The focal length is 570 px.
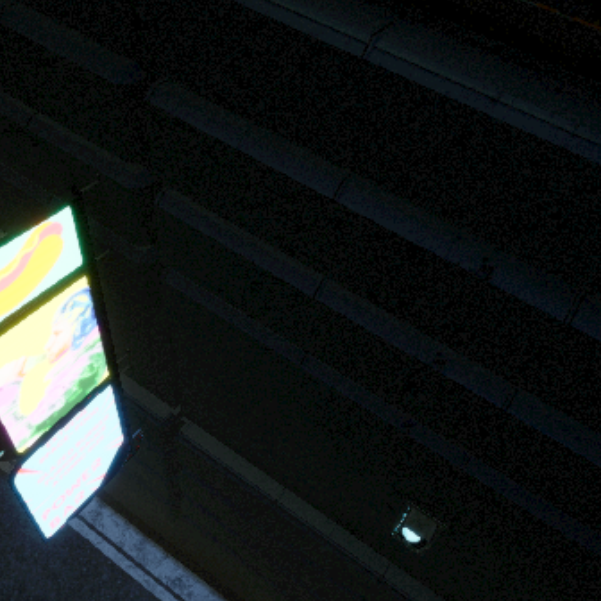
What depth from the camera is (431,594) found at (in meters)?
6.87

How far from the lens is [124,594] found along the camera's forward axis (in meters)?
12.0

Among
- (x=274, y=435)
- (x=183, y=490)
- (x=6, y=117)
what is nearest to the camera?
(x=6, y=117)

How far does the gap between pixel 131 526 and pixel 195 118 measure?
36.5 ft

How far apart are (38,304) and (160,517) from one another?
7.90 metres

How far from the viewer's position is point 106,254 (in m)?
5.52

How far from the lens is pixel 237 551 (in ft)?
31.0

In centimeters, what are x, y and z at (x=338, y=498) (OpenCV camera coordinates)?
(46, 217, 663)

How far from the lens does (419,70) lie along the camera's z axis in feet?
8.66

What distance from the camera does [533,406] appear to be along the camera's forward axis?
3717 millimetres

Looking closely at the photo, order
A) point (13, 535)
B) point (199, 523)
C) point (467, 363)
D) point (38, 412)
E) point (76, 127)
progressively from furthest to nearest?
point (13, 535), point (199, 523), point (38, 412), point (76, 127), point (467, 363)

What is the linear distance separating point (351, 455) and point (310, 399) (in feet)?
3.37

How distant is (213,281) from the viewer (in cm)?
486

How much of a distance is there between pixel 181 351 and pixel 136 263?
148 cm

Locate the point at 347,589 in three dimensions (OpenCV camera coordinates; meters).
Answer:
(0.65, 3.67, 7.76)

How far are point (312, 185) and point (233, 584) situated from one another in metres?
10.4

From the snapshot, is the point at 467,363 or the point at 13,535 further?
the point at 13,535

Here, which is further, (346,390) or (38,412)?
(38,412)

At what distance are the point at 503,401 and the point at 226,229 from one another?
2.36m

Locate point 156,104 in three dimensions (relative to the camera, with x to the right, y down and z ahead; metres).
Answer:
(-0.97, -1.34, 3.87)

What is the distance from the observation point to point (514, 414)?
148 inches

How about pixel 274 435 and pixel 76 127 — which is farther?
pixel 274 435

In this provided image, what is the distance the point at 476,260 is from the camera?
3191mm
